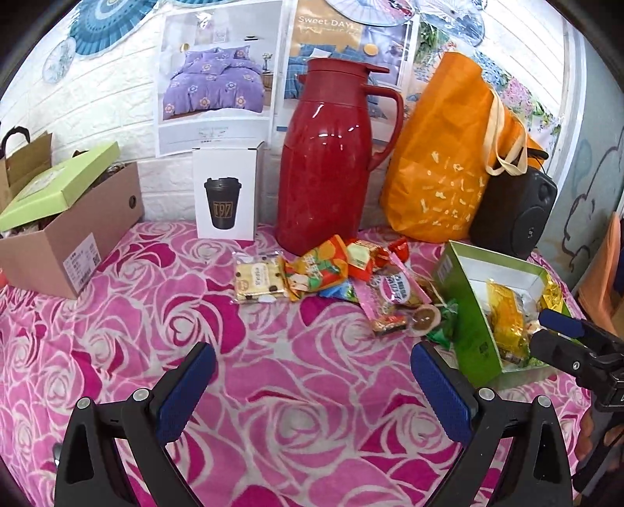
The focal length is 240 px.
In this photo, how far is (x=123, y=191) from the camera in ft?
1.03

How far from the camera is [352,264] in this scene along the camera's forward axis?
0.29 metres

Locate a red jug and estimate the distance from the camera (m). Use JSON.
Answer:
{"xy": [332, 164], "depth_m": 0.290}

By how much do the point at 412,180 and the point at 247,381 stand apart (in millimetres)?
336

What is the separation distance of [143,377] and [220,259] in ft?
0.61

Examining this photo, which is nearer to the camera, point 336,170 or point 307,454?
point 307,454

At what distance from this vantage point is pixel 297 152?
28.4 centimetres

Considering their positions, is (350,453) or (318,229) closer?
(350,453)

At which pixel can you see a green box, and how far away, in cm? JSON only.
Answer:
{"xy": [466, 323], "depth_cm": 24.6}

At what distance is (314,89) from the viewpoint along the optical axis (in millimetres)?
240

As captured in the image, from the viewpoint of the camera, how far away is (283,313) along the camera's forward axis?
26.7 centimetres

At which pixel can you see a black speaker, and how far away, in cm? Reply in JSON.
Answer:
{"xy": [514, 210], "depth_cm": 31.5}

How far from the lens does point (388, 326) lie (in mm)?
253

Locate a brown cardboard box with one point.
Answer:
(66, 233)

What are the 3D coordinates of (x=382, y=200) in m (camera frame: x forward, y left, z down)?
(0.373, -0.115, -0.122)

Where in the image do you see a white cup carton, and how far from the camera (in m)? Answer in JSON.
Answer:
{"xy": [228, 194], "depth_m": 0.320}

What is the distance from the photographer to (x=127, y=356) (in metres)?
0.19

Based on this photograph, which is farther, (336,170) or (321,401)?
(336,170)

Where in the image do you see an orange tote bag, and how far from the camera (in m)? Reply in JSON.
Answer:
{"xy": [445, 164], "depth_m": 0.320}

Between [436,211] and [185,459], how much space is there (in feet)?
1.55

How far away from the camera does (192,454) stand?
14.1 centimetres

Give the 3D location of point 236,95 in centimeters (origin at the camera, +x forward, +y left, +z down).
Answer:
(29.5, 12.4, -28.8)

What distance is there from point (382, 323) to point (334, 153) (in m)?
0.22
